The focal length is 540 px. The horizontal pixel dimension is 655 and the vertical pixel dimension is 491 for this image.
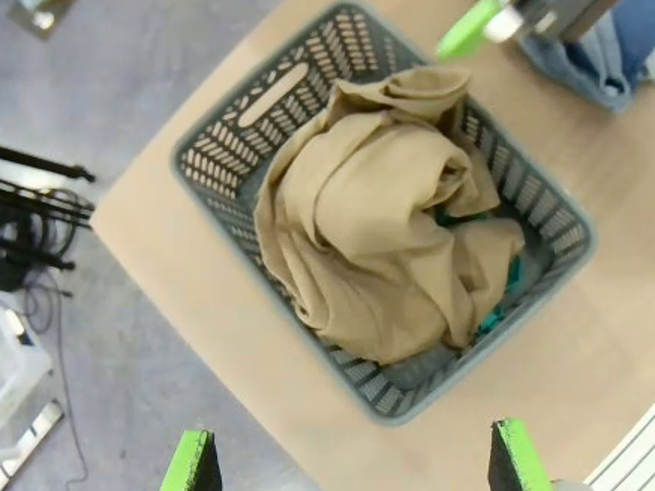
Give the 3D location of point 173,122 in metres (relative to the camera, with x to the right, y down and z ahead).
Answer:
(-0.181, -0.146, 0.612)

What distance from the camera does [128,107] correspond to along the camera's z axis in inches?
66.51

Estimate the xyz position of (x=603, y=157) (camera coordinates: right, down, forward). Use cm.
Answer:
(27.6, -8.9, 49.4)

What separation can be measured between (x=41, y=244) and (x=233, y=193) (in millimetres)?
1462

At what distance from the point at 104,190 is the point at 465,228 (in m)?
1.495

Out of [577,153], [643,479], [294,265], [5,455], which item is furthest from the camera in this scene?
[5,455]

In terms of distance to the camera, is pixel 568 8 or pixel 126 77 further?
pixel 126 77

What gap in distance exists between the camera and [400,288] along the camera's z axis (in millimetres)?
446

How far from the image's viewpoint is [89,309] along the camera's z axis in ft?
5.365

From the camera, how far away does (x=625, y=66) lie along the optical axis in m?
0.438

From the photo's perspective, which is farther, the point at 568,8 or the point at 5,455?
the point at 5,455

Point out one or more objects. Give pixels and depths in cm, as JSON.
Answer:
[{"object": "tan shirt", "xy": [375, 231], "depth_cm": 36.5}]

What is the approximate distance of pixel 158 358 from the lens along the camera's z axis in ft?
5.092

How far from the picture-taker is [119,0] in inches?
69.85

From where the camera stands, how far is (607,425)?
1.500ft

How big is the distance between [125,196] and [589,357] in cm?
53.8

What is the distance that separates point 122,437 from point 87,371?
0.794 ft

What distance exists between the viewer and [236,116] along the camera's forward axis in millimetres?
480
